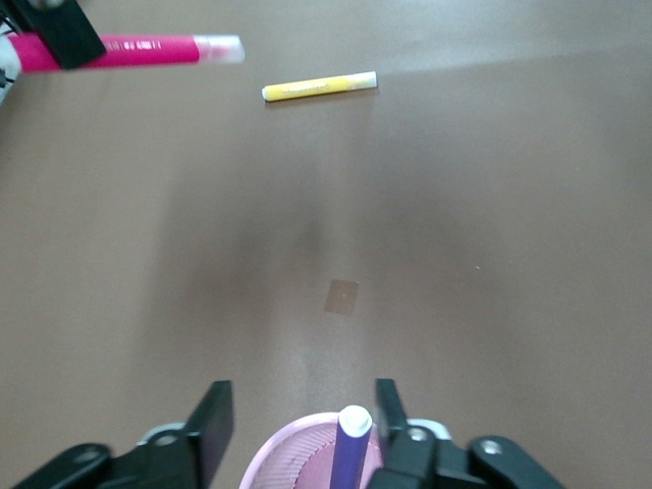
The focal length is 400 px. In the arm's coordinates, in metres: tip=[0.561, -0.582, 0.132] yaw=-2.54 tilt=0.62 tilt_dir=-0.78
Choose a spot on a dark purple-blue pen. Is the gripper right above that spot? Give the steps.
Dark purple-blue pen: at (350, 453)
Where the gripper would land: (326, 416)
Gap right in the image ≈ 0.019 m
Gap up in the image ≈ -0.022 m
Image right, in the arm's axes = (cos(yaw), sin(yaw)) = (cos(-2.54), sin(-2.54)) = (-0.824, -0.566)
Image up, in the arm's axes = (-sin(yaw), cos(yaw)) = (0.566, -0.824)
Move = gap right × image right + gap up × image up = 0.019 × (-0.824, -0.566) + (-0.022) × (0.566, -0.824) = (-0.028, 0.007) m
New position = tip + move = (0.561, -0.582) + (-0.028, 0.007) = (0.533, -0.575) m
Distance to move = √((-0.028)² + 0.007²) = 0.029 m
Lined up (within 0.02 m)? 0.029 ≥ 0.02, so no
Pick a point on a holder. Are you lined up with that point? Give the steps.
Holder: at (290, 466)
Where the gripper would land: (326, 416)
Gap right in the image ≈ -0.024 m
Gap up in the image ≈ -0.024 m
Image right, in the arm's axes = (cos(yaw), sin(yaw)) = (cos(-2.54), sin(-2.54)) = (-0.824, -0.566)
Image up, in the arm's axes = (-sin(yaw), cos(yaw)) = (0.566, -0.824)
Move = gap right × image right + gap up × image up = -0.024 × (-0.824, -0.566) + (-0.024) × (0.566, -0.824) = (0.006, 0.033) m
New position = tip + move = (0.561, -0.582) + (0.006, 0.033) = (0.567, -0.549) m
Distance to move = √(0.006² + 0.033²) = 0.034 m
Lined up (within 0.02 m)? 0.034 ≥ 0.02, so no
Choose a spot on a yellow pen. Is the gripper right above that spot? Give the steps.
Yellow pen: at (319, 87)
Where the gripper would land: (326, 416)
Gap right in the image ≈ -0.013 m
Gap up in the image ≈ 0.359 m
Image right, in the arm's axes = (cos(yaw), sin(yaw)) = (cos(-2.54), sin(-2.54)) = (-0.824, -0.566)
Image up, in the arm's axes = (-sin(yaw), cos(yaw)) = (0.566, -0.824)
Move = gap right × image right + gap up × image up = -0.013 × (-0.824, -0.566) + 0.359 × (0.566, -0.824) = (0.214, -0.288) m
New position = tip + move = (0.561, -0.582) + (0.214, -0.288) = (0.775, -0.870) m
Distance to move = √(0.214² + (-0.288)²) = 0.359 m
Lined up (within 0.02 m)? 0.359 ≥ 0.02, so no
